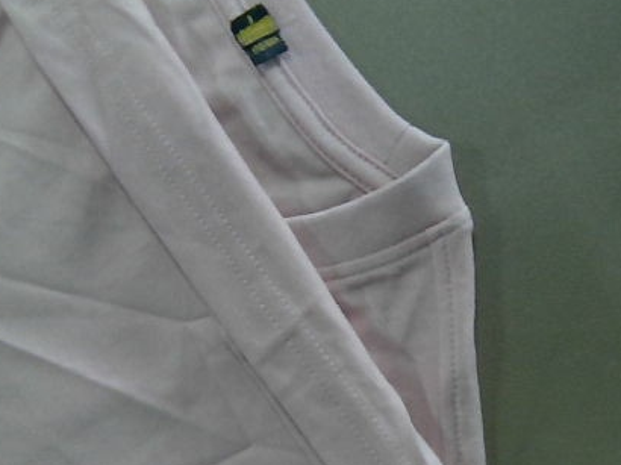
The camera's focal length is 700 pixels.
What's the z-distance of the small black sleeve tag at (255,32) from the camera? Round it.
The small black sleeve tag at (255,32) sits about 21 centimeters away.
